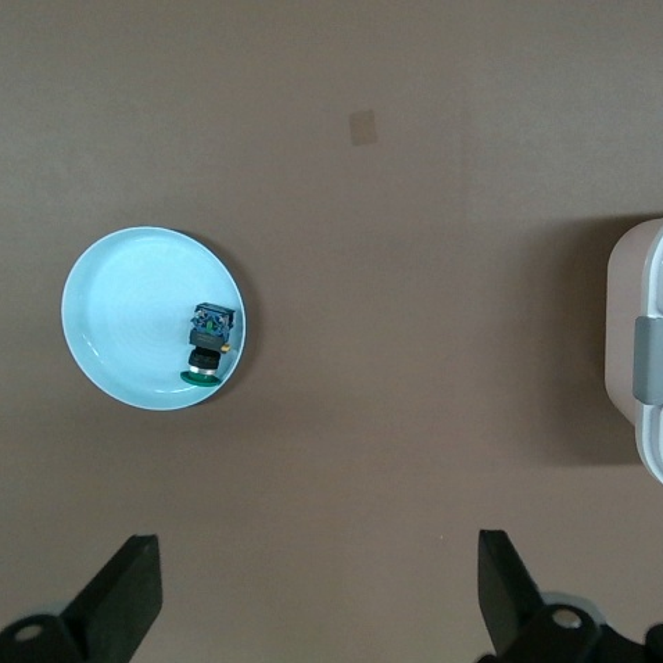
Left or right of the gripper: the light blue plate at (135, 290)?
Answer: Easy: left.
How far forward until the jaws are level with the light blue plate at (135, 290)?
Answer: Close to 384 mm.
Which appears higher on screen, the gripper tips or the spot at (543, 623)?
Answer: In the frame, the gripper tips appear higher than the spot at (543, 623).
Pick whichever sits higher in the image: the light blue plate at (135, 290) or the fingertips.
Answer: In the image, the light blue plate at (135, 290) appears higher than the fingertips.
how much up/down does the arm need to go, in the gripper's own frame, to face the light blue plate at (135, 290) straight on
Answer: Move 78 mm up.
